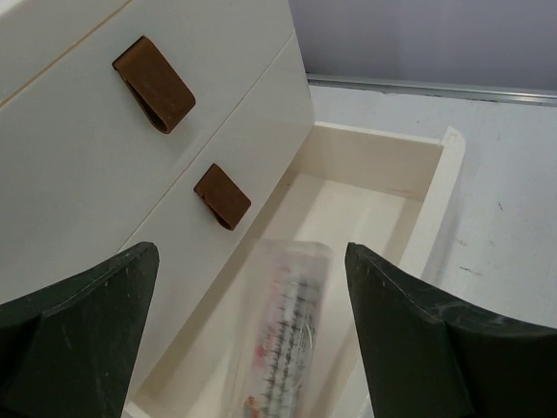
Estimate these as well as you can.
range delta the spot at (457,6) minus the pulled-out bottom drawer near (424,216) (centimetres) ... 15
the spot at (384,359) observed depth (centimetres) ... 10
camera-to-spot at (45,311) distance (centimetres) ... 8
excess range of the spot at (444,249) relative to the spot at (544,320) (centimetres) ... 5
the spot at (417,380)–the spot at (384,359) distance (centimetres) ... 2
estimated depth of the spot at (64,49) (centimetres) ... 13
range to the spot at (417,380) (centimetres) ... 8
